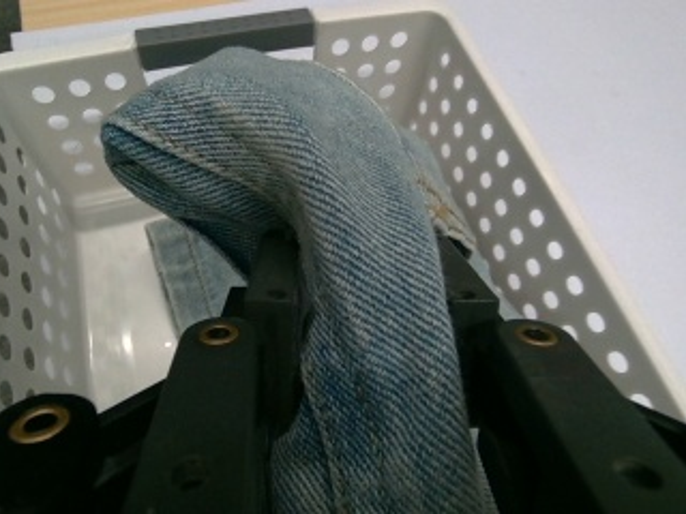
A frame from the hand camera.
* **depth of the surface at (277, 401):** 7.9 cm
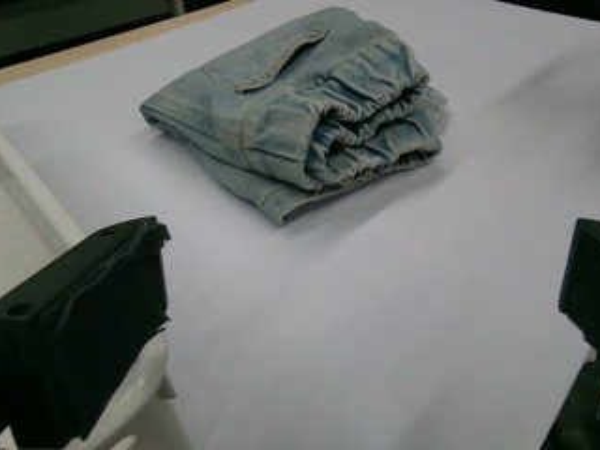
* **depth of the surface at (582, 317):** 7.9 cm
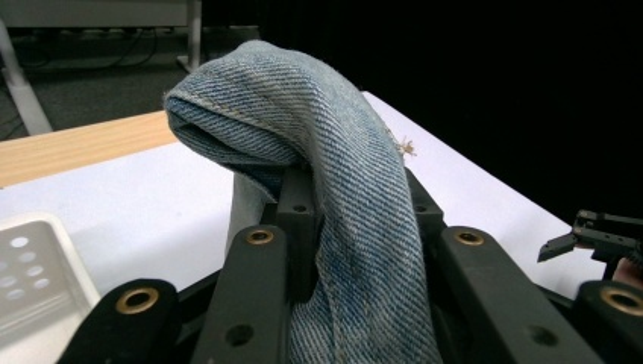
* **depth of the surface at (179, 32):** 227.2 cm
